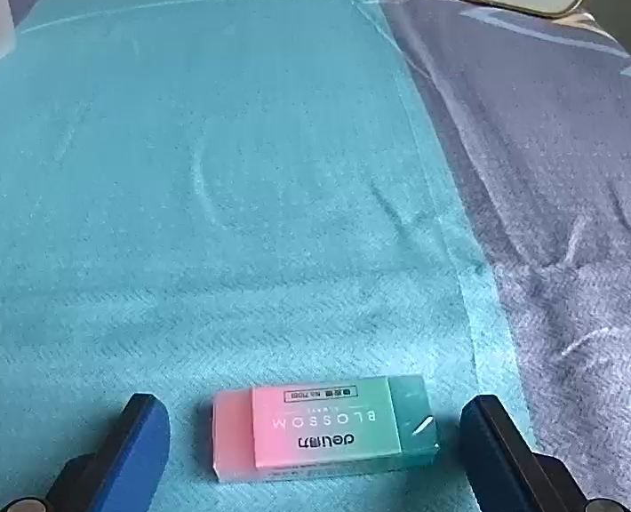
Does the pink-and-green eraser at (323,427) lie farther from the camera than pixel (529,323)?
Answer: No.
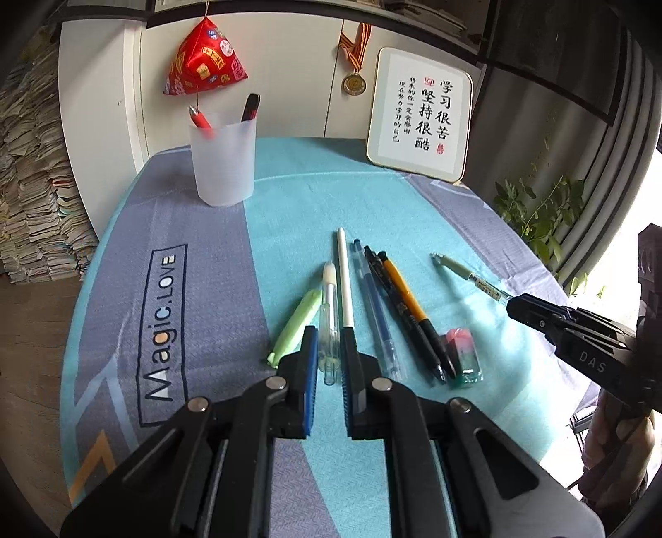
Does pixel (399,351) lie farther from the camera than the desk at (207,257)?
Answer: No.
